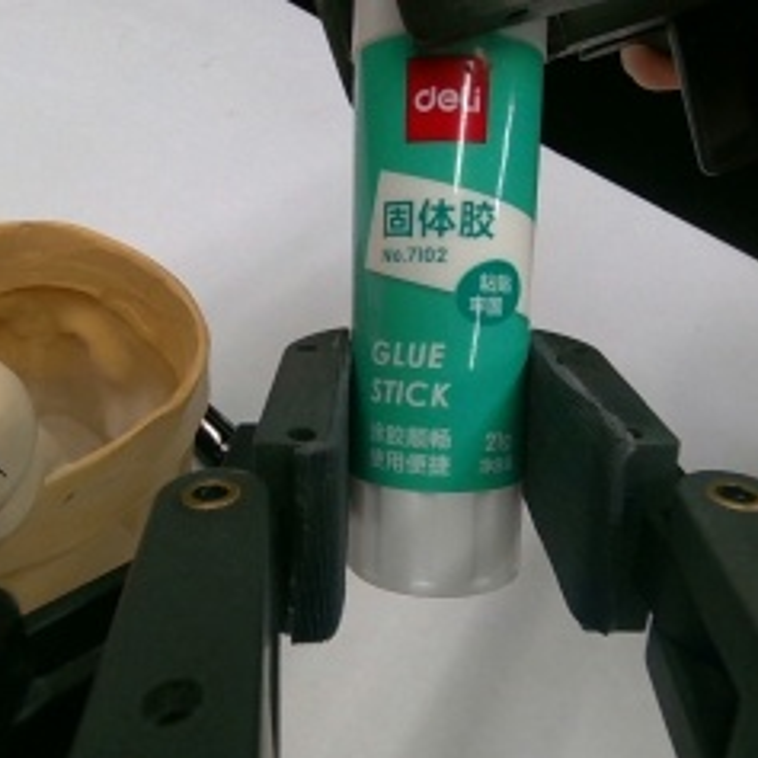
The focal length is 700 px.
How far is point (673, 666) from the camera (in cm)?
6.9
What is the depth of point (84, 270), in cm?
15.7
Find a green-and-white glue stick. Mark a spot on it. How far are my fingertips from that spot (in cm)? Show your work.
Where the fingertips would meet: pixel (451, 396), depth ≈ 11.2 cm
Green-and-white glue stick: pixel (449, 100), depth ≈ 7.8 cm
Ahead = object depth − fingertip depth = 7.8 − 11.2 = -3.4 cm
Right of the fingertips ≈ -0.3 cm
Down from the fingertips ≈ -3.4 cm
Total distance = √(ahead² + right² + down²) = √((-3.4)² + (-0.3)² + (-3.4)²) = 4.8 cm
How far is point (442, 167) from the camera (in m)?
0.08
